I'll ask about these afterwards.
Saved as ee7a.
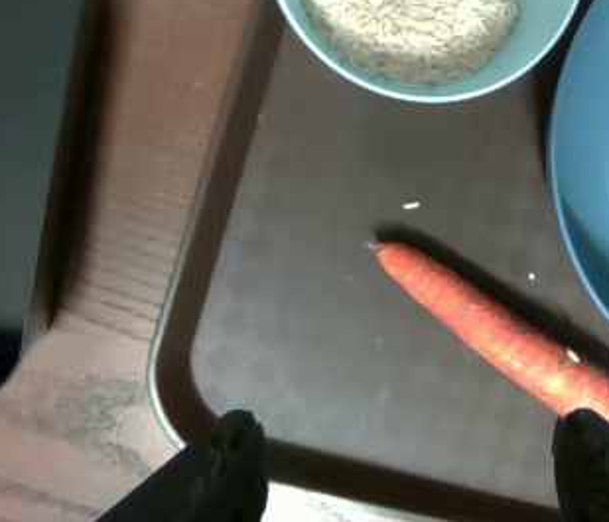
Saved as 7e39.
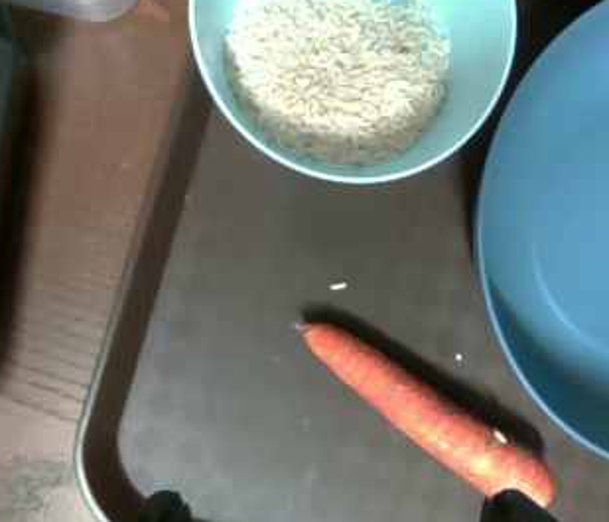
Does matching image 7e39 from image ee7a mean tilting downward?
No.

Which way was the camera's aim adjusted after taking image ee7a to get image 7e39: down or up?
Up.

